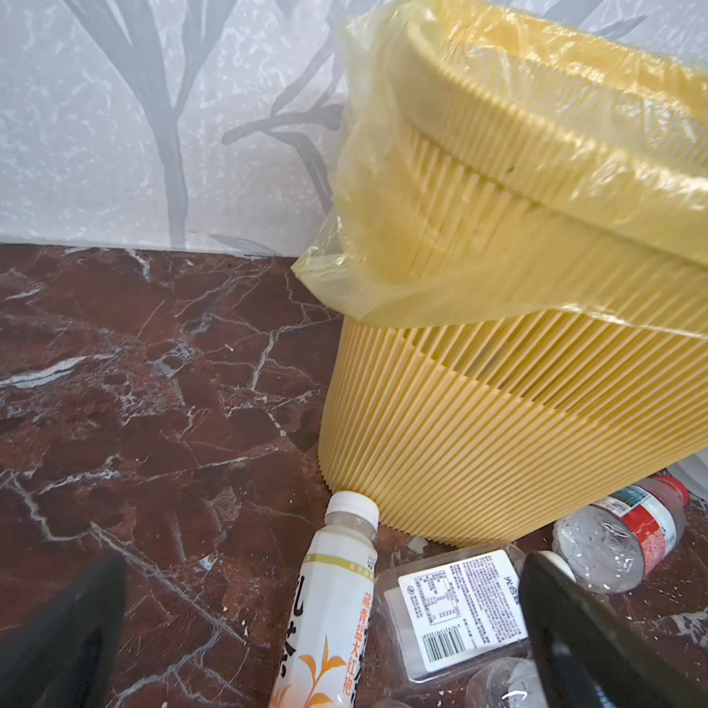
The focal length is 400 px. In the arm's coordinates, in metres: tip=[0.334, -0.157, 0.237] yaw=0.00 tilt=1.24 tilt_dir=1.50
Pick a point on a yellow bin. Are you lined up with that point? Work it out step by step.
Yellow bin: pixel (600, 256)
Where the gripper would land if it went straight down: (243, 698)
Error right in the picture ≈ 0.083 m
Error up in the picture ≈ 0.080 m
Picture right, in the arm's axes = (cos(yaw), sin(yaw)) = (cos(0.00), sin(0.00)) = (1.000, 0.000)
Picture up, in the arm's axes = (-sin(yaw), cos(yaw)) = (0.000, 1.000)
Move = error right · picture right + error up · picture up = 0.083 · (1.000, 0.000) + 0.080 · (0.000, 1.000) = (0.083, 0.080) m
Goal = tip + move = (0.334, -0.157) + (0.083, 0.080) = (0.417, -0.077) m
Distance to move = √(0.083² + 0.080²) = 0.115 m
Lined up (within 0.02 m)? 0.115 ≥ 0.02, so no
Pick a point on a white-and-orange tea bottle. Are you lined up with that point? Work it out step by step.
White-and-orange tea bottle: pixel (325, 635)
Where the gripper would land if it went straight down: (243, 698)
Error right in the picture ≈ 0.041 m
Error up in the picture ≈ 0.022 m
Picture right, in the arm's axes = (cos(yaw), sin(yaw)) = (cos(0.00), sin(0.00)) = (1.000, 0.000)
Picture up, in the arm's axes = (-sin(yaw), cos(yaw)) = (0.000, 1.000)
Move = error right · picture right + error up · picture up = 0.041 · (1.000, 0.000) + 0.022 · (0.000, 1.000) = (0.041, 0.022) m
Goal = tip + move = (0.334, -0.157) + (0.041, 0.022) = (0.375, -0.135) m
Distance to move = √(0.041² + 0.022²) = 0.047 m
Lined up (within 0.02 m)? 0.047 ≥ 0.02, so no
